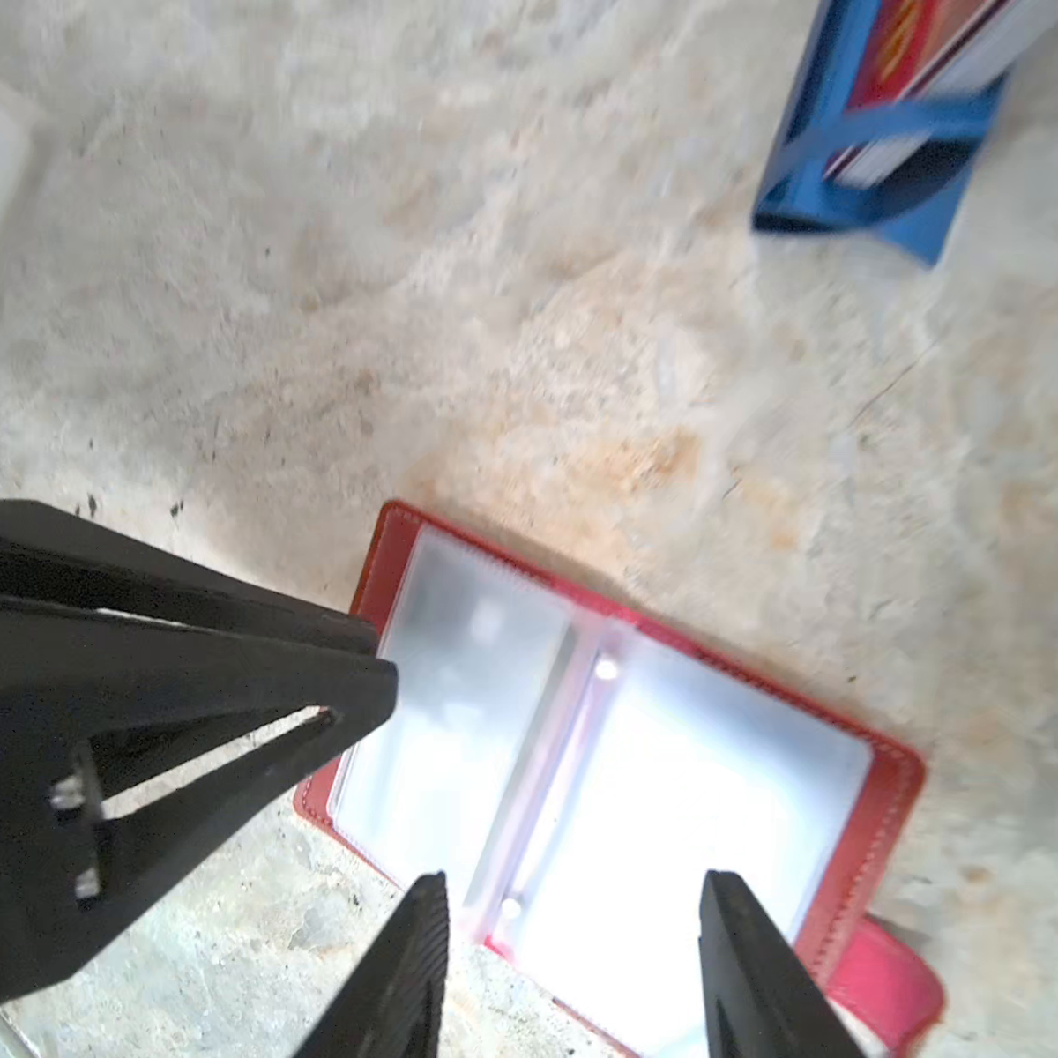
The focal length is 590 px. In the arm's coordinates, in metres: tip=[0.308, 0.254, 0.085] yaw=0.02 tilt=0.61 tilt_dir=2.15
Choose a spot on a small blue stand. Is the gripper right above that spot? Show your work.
Small blue stand: at (905, 211)
Spot straight below the gripper: (657, 781)
Offset right in the image ≈ 0.062 m
Offset up in the image ≈ 0.129 m
Image right, in the arm's axes = (cos(yaw), sin(yaw)) = (cos(0.02), sin(0.02)) = (1.000, 0.020)
Image up, in the arm's axes = (-sin(yaw), cos(yaw)) = (-0.020, 1.000)
Move = offset right × image right + offset up × image up = 0.062 × (1.000, 0.020) + 0.129 × (-0.020, 1.000) = (0.059, 0.130) m
Target = tip + move = (0.308, 0.254) + (0.059, 0.130) = (0.367, 0.384) m
Distance to move = √(0.059² + 0.130²) = 0.143 m
Lined up (within 0.02 m)? 0.143 ≥ 0.02, so no
